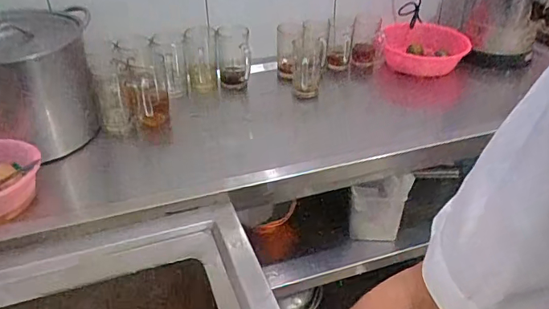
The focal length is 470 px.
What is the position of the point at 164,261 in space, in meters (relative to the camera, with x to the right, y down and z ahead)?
(-0.190, 0.184, 0.813)

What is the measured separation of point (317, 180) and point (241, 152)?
396 millimetres

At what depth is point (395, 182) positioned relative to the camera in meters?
1.182

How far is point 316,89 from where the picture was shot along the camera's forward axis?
1.259m

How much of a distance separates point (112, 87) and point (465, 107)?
41.45 inches

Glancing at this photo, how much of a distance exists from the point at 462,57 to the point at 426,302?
3.919ft

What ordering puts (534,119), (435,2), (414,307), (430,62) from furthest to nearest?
(435,2) > (430,62) > (414,307) > (534,119)

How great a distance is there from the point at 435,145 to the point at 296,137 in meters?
0.475

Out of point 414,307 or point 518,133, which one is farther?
point 414,307

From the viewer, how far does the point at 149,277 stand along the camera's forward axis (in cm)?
81.9

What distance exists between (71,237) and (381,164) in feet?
2.116

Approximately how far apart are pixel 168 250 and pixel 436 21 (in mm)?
1189

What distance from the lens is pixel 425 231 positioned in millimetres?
1234

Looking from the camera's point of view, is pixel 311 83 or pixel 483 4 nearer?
pixel 311 83

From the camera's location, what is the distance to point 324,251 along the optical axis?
3.863 ft

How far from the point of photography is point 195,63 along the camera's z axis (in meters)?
1.242

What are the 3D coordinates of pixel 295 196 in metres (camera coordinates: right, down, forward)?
(0.045, 0.089, 1.004)

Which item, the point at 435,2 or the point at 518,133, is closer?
the point at 518,133

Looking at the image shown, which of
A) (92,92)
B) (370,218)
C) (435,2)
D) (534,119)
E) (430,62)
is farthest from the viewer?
(435,2)

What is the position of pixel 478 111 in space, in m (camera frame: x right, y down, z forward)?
(0.649, -0.138, 1.491)

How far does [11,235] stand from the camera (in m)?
0.827

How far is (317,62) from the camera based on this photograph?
1.280 m

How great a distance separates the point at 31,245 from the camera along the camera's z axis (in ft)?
2.640
